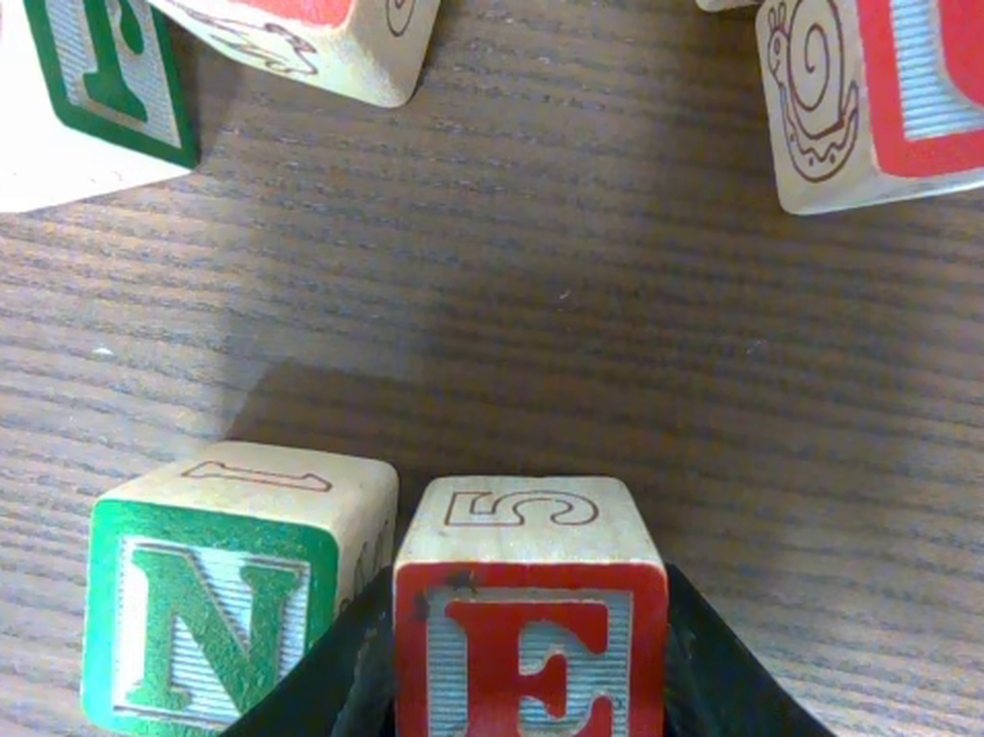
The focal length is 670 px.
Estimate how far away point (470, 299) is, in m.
0.101
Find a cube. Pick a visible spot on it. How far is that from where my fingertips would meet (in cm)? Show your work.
Where the fingertips would meet: pixel (509, 608), depth: about 9.5 cm
Cube: pixel (243, 538), depth: about 7.9 cm
Forward = object depth - fingertip depth = 7.9 - 9.5 = -1.6 cm
Right of the fingertips: about -3.1 cm
Down from the fingertips: about -1.4 cm
Straight-line distance = sqrt(forward^2 + right^2 + down^2) = sqrt((-1.6)^2 + (-3.1)^2 + (-1.4)^2) = 3.8 cm
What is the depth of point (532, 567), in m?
0.074
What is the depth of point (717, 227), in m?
0.097
